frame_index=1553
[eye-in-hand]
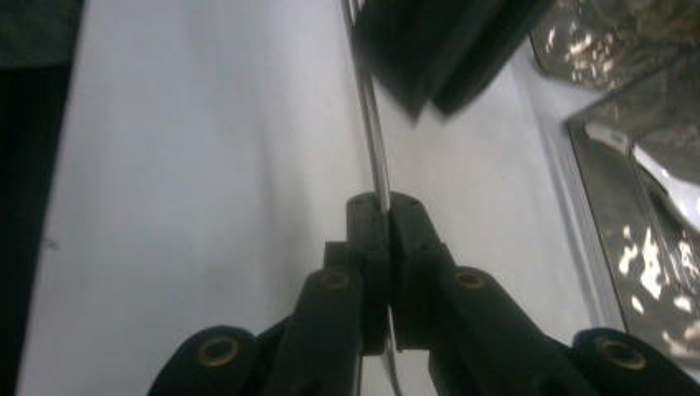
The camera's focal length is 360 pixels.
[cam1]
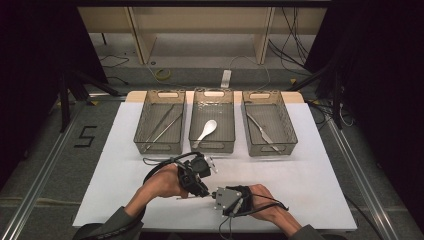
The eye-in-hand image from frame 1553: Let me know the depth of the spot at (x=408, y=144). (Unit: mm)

approximately 168 mm

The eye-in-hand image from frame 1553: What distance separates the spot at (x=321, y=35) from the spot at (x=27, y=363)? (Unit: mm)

approximately 155 mm

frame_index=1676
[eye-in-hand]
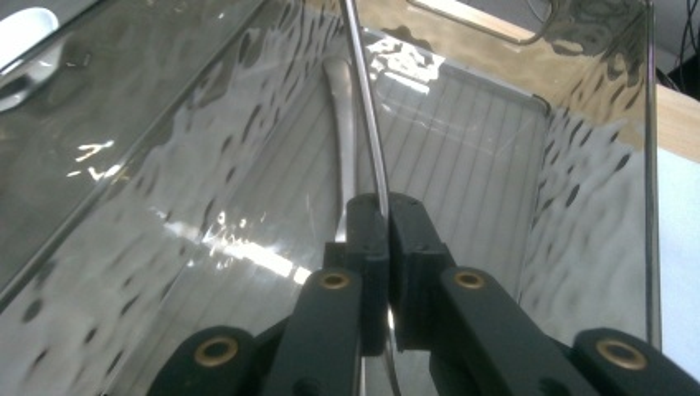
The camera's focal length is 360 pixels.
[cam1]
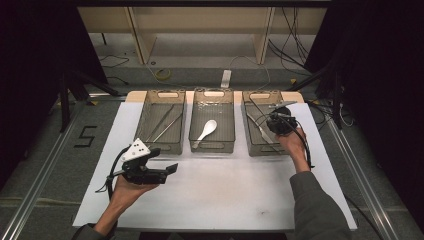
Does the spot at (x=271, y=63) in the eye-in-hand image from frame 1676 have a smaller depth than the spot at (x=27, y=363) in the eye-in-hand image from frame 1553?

no

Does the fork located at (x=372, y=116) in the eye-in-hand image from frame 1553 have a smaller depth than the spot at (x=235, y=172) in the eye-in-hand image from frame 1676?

yes

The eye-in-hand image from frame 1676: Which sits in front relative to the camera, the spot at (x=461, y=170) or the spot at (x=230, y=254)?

the spot at (x=230, y=254)

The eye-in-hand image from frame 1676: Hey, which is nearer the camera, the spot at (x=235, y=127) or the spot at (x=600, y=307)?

the spot at (x=600, y=307)

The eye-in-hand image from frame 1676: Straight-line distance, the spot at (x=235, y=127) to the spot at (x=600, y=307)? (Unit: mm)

approximately 151 mm

